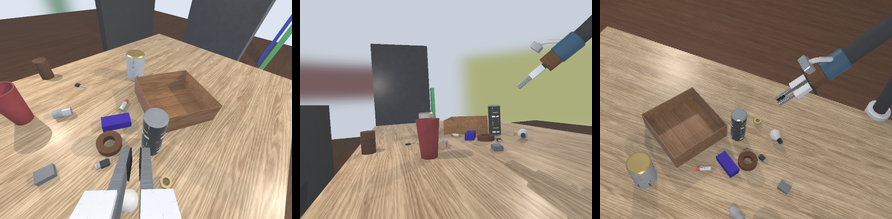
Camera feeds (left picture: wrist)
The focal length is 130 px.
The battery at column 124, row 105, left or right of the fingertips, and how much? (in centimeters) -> left 6.2 centimeters
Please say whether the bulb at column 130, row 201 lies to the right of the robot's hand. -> no
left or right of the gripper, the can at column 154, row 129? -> right
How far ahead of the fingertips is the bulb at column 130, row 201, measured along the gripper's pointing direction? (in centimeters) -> approx. 8.5 centimeters
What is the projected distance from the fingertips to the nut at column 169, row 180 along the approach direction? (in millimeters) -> approx. 139 millimeters
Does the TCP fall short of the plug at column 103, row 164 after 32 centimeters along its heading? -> no
